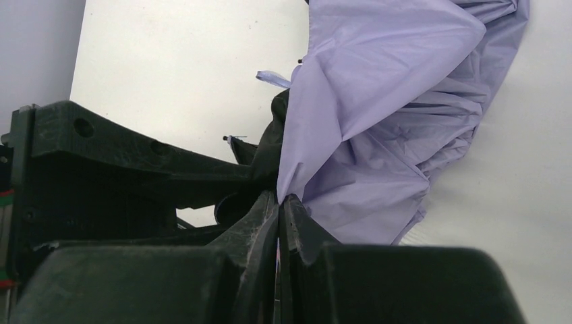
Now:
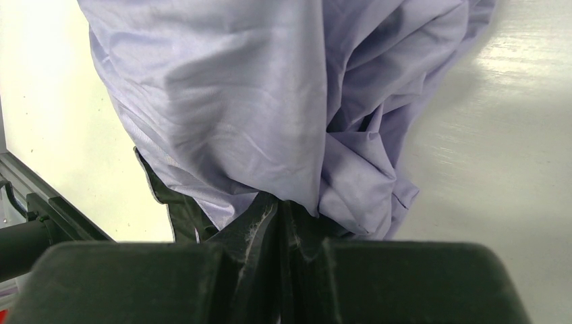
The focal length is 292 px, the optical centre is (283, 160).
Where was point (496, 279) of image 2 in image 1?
on the gripper
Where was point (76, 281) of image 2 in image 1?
on the gripper
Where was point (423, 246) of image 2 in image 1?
on the gripper
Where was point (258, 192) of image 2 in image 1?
moved
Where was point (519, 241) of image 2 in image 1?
[442, 218]
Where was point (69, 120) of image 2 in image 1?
[162, 133]
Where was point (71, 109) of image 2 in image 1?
[167, 126]
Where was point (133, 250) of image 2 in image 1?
on the gripper
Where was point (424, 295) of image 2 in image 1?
on the gripper
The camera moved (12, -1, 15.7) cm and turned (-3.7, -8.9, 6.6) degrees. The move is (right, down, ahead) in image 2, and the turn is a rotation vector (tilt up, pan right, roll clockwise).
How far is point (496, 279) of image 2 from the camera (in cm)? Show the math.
Match in image 1: it moves with the camera, so can't triangulate
Estimated depth ~ 3.2 cm
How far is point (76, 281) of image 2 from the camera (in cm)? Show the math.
Match in image 1: it moves with the camera, so can't triangulate
Estimated depth ~ 3.1 cm
